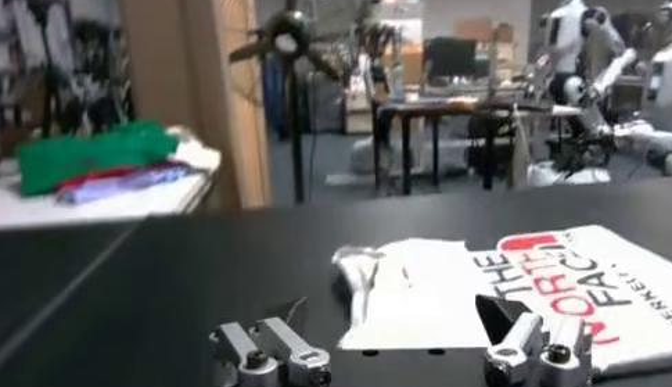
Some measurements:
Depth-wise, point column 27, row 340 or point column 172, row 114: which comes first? point column 27, row 340
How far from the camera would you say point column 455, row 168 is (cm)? 403 centimeters
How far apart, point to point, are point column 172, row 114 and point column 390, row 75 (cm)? 302 centimeters
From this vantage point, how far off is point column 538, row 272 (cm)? 44 centimeters
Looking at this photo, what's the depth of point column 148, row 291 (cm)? 49 centimeters
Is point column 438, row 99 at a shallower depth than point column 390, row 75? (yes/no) yes
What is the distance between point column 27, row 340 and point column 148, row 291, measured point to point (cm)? 11 centimeters
